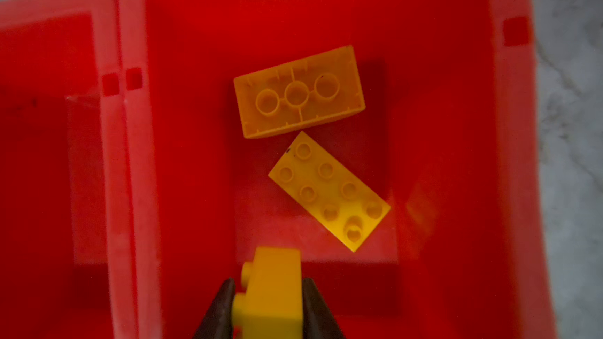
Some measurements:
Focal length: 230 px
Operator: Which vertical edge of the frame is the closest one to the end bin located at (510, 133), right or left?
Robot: Right
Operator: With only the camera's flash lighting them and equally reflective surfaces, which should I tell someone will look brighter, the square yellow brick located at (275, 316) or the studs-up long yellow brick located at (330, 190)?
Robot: The square yellow brick
